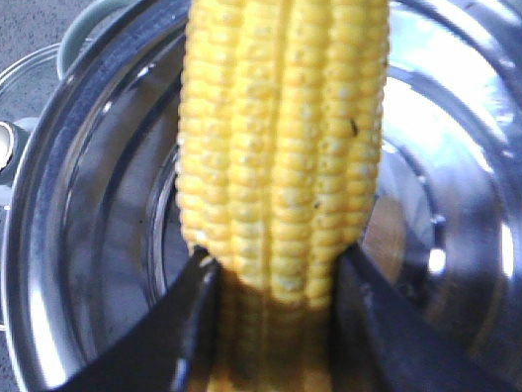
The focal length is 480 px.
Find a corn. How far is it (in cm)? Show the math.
Pixel: (287, 55)
Opposite edges: (179, 146), (378, 158)
Size in pixels = √((378 - 179)² + (158 - 146)²) = 199 px
Physical size ≈ 4.1 cm
Distance from the camera = focal length · physical size / size in pixels = 480 · 4.1 / 199 = 9.9 cm
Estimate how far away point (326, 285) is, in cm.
9.9
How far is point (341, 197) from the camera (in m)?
0.096
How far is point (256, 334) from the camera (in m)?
0.099
